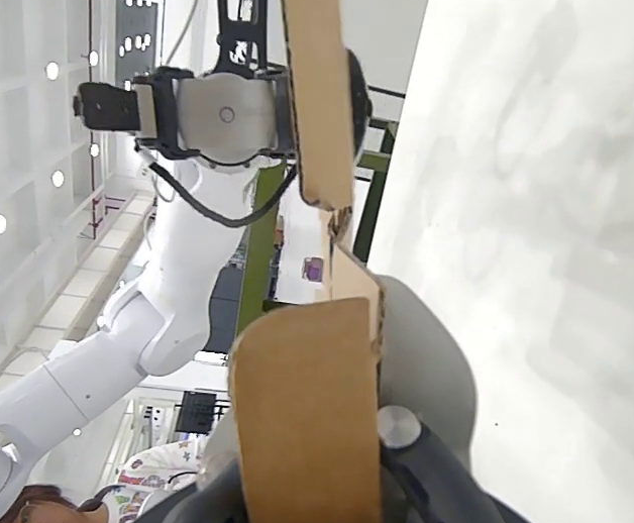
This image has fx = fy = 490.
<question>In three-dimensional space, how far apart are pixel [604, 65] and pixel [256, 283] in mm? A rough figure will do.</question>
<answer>911</answer>
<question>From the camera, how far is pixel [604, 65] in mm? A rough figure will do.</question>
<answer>256</answer>
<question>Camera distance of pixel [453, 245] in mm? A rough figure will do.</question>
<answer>436</answer>
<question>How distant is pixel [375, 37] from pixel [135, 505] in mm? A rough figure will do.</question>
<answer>1422</answer>
